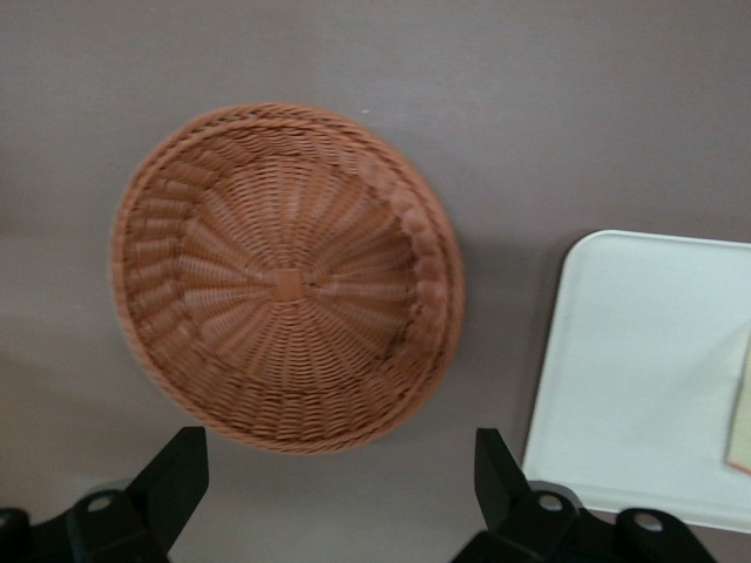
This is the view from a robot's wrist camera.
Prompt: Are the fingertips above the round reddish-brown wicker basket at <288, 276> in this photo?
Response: No

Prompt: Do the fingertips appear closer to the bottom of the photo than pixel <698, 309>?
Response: Yes

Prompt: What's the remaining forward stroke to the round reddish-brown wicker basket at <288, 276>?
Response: 25.0cm

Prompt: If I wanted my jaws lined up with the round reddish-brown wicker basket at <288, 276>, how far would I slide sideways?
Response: Left: 6.7cm

